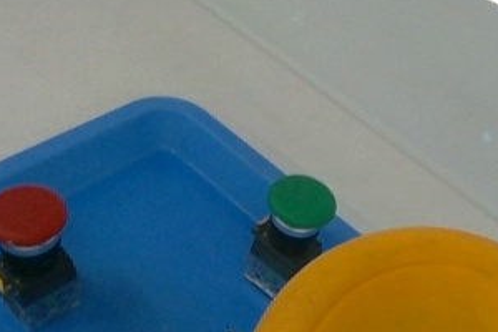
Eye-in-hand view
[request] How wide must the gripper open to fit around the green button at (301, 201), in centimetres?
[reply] 3.6 cm, roughly.
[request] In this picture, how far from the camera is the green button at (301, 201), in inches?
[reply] I'd estimate 14.0 in.
